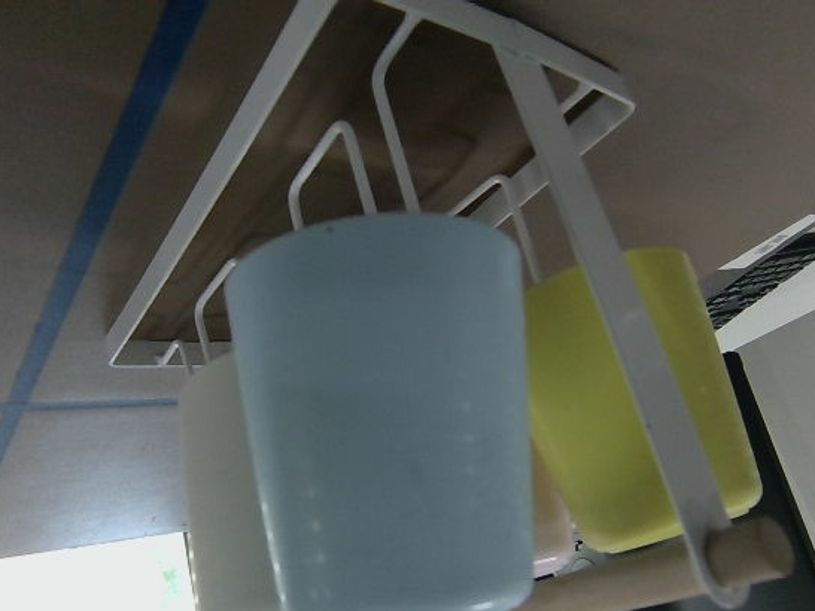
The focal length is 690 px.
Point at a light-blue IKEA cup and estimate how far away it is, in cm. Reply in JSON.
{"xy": [379, 334], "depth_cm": 14.5}
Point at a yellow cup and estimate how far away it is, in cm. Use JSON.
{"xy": [590, 438], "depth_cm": 21.3}
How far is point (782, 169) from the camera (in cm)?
36.6
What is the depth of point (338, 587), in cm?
14.2
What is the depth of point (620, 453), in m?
0.207
